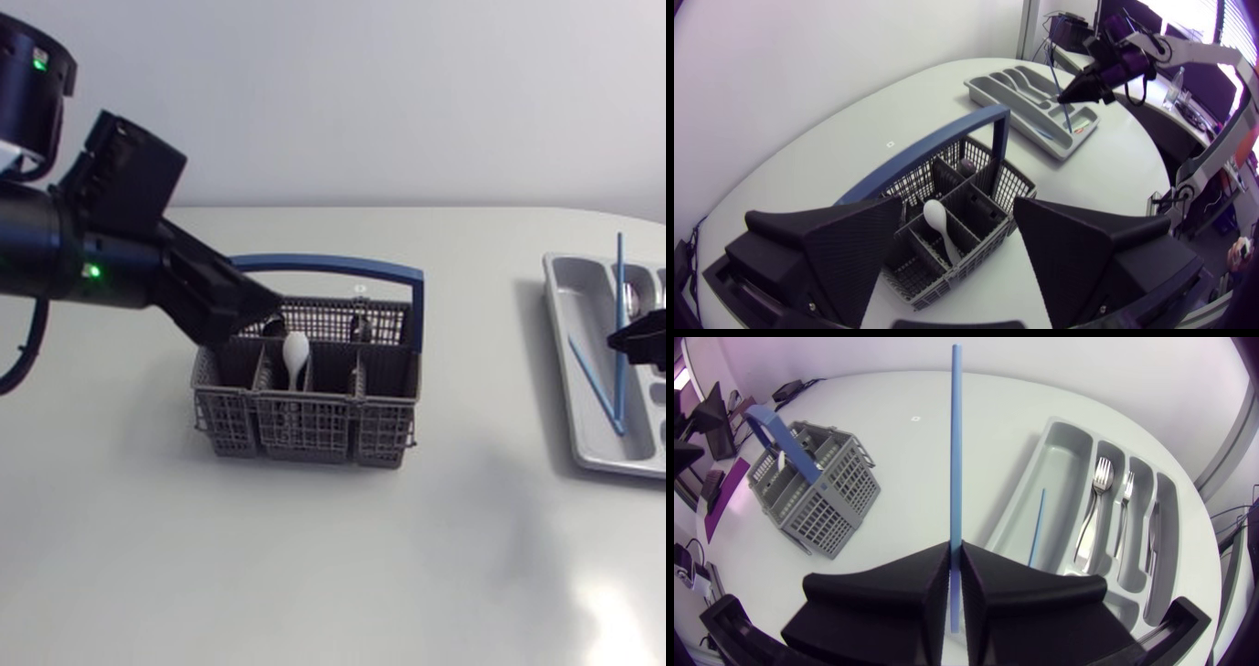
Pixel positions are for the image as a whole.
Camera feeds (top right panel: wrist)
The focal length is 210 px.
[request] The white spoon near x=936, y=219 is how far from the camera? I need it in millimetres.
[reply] Estimated at 231 millimetres.
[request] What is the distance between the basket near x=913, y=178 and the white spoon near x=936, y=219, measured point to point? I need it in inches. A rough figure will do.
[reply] 3 inches or so.
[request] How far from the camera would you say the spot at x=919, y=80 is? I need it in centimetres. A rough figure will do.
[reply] Looks like 71 centimetres.
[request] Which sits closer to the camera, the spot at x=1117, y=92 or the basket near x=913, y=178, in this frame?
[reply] The basket near x=913, y=178.
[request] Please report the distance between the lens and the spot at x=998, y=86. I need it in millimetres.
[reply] The spot at x=998, y=86 sits about 593 millimetres away.
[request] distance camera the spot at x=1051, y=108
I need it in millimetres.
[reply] 523 millimetres from the camera.
